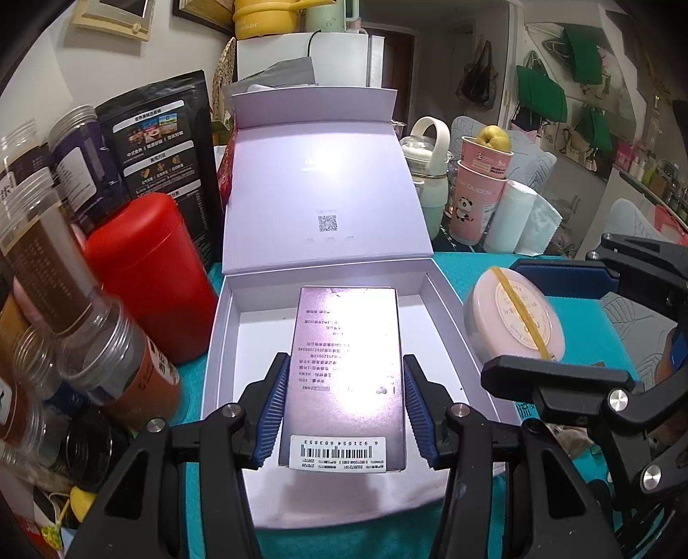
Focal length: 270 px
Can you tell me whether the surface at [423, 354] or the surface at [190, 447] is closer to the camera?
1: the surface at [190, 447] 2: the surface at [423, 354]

1

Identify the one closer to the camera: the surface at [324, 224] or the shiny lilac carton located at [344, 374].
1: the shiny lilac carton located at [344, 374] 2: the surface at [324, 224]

1

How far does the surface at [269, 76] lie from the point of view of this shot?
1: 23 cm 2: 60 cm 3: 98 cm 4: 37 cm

4

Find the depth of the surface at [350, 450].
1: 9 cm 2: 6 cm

1

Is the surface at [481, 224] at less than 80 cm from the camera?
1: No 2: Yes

2

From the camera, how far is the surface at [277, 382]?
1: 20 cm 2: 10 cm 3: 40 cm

2

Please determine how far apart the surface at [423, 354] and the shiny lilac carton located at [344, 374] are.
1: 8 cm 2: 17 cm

2

